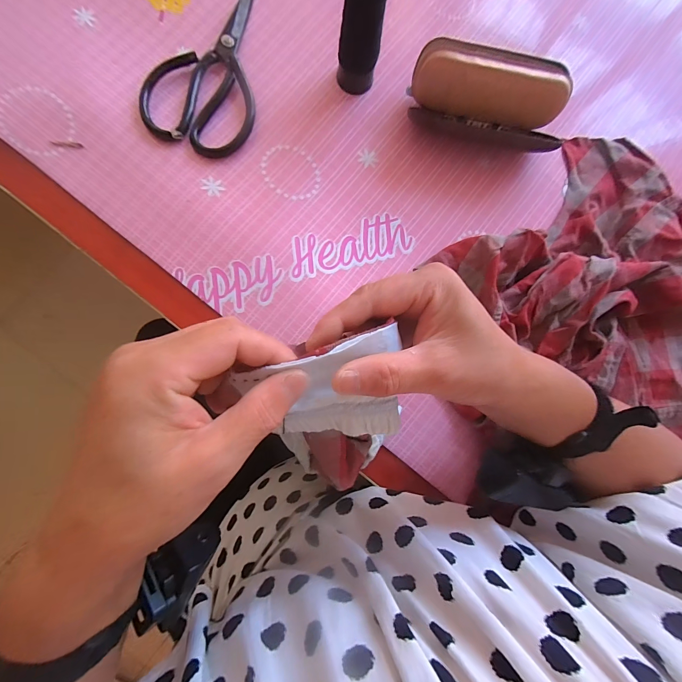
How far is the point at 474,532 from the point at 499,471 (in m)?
0.055

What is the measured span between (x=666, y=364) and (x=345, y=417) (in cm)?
35.9

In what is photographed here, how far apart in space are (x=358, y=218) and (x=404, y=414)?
207 mm

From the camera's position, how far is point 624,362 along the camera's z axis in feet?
1.039

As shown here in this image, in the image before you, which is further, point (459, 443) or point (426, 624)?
point (459, 443)

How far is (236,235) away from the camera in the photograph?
32.7 centimetres

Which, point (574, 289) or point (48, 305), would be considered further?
point (48, 305)

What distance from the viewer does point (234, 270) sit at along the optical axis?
32.5 cm

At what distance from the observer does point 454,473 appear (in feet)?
1.074

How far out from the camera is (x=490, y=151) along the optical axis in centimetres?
35.6

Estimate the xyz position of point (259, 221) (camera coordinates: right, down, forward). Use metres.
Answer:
(-0.081, -0.120, 0.330)

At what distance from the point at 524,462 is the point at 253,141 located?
383 mm

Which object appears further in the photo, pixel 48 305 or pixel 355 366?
pixel 48 305

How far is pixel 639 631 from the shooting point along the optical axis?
173 mm

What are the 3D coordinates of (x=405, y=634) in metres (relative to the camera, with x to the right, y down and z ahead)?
(0.035, 0.158, 0.177)

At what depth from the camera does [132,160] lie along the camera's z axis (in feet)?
1.068

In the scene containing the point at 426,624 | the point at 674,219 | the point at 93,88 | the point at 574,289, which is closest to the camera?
the point at 426,624

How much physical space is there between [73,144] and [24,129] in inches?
1.88

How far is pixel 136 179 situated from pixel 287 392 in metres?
0.305

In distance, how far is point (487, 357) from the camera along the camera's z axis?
171mm

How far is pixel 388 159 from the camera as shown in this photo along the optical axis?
1.146 ft

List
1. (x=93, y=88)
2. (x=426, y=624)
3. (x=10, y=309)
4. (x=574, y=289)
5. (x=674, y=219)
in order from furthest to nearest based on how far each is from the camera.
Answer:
(x=10, y=309)
(x=674, y=219)
(x=93, y=88)
(x=574, y=289)
(x=426, y=624)

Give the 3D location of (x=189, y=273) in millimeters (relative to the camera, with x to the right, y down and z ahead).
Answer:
(-150, -66, 326)
